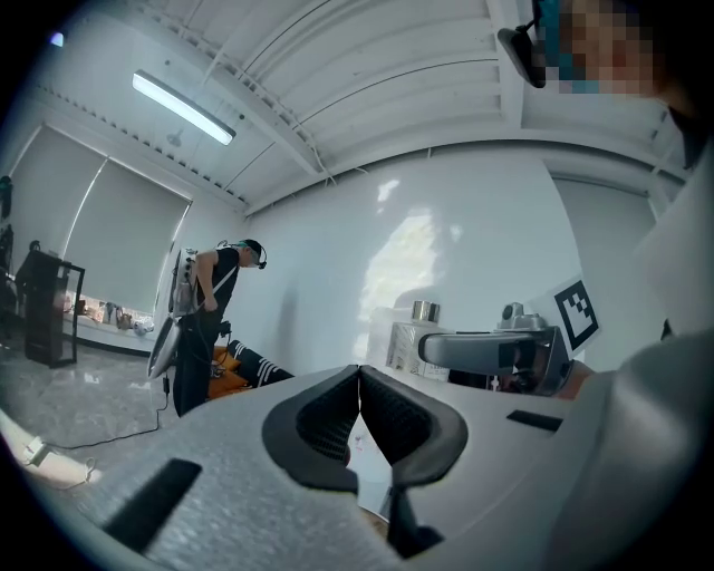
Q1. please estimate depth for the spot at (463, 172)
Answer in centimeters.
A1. roughly 105.9cm

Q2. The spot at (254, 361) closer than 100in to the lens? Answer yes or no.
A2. yes

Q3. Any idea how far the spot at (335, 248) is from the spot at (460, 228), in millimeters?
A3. roughly 1022mm

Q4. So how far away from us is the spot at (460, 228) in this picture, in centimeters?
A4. roughly 99.5cm

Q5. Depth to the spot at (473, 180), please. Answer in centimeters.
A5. roughly 100.6cm

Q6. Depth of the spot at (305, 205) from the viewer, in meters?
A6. roughly 1.963m

